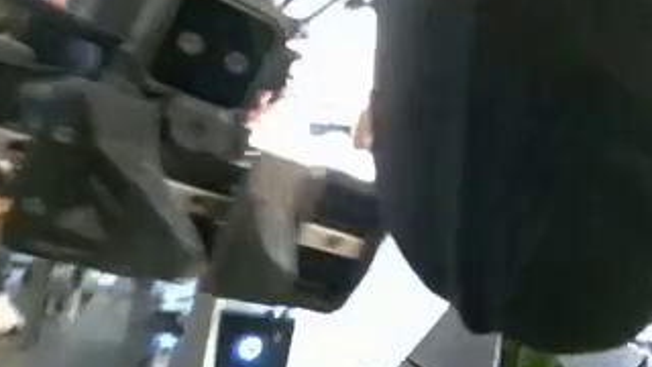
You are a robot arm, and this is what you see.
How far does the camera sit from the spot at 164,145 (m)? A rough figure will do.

0.25m.

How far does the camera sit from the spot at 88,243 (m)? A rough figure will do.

0.22m.

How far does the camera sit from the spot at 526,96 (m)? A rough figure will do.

0.06m.

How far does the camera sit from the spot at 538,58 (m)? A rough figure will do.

0.06m.

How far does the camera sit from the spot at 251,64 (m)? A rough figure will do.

0.27m.

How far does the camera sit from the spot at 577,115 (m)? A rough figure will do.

0.06m.

